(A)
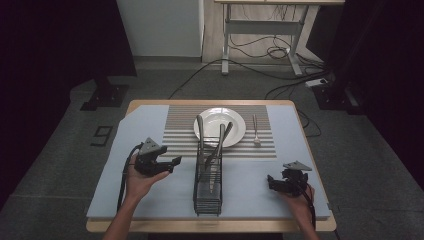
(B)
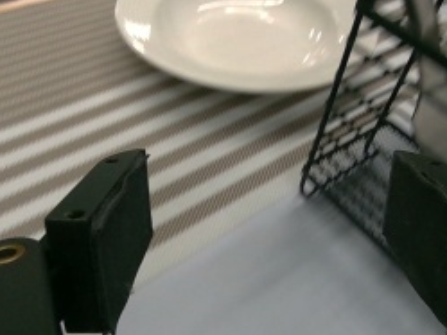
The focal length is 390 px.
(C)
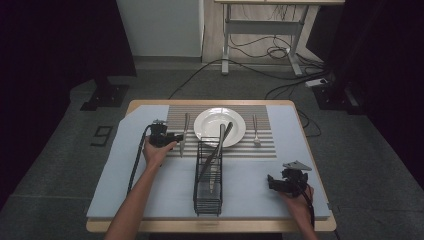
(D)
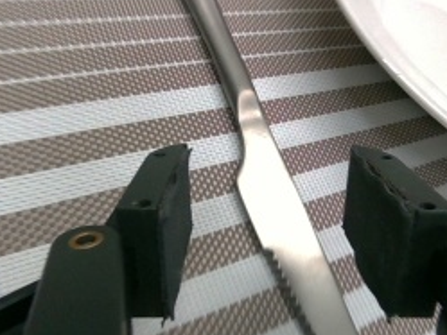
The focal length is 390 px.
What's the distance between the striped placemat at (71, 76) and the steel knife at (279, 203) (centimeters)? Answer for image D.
8.5 centimetres
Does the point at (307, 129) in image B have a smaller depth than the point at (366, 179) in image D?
no
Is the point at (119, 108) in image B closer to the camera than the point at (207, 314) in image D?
no
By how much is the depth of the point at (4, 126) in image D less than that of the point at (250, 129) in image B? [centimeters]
15.5 centimetres
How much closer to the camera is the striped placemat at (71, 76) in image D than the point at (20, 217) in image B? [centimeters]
8.9 centimetres
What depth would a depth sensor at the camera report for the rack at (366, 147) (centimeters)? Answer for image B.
26.3 centimetres
